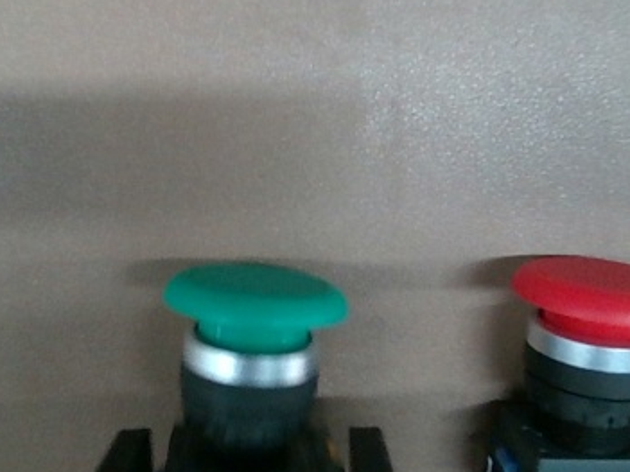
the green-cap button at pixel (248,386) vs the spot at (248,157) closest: the green-cap button at pixel (248,386)
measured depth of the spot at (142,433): 16 cm
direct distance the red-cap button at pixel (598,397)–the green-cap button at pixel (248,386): 7 cm
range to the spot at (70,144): 16 cm
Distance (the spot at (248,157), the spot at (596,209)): 9 cm
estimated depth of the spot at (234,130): 16 cm
